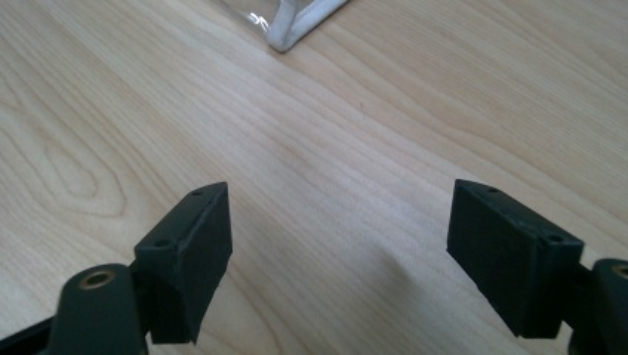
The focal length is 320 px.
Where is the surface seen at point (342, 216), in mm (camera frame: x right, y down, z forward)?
(12, 16, 128)

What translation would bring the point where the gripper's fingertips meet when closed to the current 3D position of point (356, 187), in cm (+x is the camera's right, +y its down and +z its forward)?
(0.9, -0.2, 2.2)

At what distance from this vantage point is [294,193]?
0.428 ft

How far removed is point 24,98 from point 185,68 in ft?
0.221

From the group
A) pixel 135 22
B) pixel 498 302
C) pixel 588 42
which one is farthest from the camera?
pixel 588 42

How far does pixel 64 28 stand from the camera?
0.157 meters

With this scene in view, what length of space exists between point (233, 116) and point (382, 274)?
0.092 meters

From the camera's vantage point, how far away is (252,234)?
0.398 ft

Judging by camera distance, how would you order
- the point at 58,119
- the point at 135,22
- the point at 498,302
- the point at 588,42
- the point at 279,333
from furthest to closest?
the point at 588,42
the point at 135,22
the point at 58,119
the point at 279,333
the point at 498,302

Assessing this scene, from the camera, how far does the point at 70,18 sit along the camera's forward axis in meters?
0.160

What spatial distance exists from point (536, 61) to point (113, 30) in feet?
0.747

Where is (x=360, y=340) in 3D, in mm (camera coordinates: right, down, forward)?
(16, 56, 109)

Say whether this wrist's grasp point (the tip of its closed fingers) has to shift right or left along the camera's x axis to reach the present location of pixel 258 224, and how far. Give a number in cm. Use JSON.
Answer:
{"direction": "left", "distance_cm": 3.0}

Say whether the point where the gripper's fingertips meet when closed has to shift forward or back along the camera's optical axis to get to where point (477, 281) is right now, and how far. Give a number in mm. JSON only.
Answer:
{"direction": "back", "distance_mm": 29}

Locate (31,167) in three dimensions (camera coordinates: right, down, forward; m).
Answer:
(-0.109, -0.004, 0.124)

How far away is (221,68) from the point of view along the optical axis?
15.5 centimetres

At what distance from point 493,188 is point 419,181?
0.174 feet

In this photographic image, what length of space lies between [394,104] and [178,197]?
0.349 ft

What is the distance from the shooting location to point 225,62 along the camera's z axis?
0.157 m

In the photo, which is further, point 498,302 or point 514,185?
point 514,185

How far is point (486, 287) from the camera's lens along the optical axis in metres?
0.080

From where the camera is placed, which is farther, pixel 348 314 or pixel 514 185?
pixel 514 185

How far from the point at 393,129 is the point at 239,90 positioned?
74 mm

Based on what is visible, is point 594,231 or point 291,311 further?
point 594,231

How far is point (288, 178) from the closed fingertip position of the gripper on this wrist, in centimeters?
2.9

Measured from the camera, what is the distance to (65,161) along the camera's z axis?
4.96 inches

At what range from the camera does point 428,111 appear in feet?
0.514
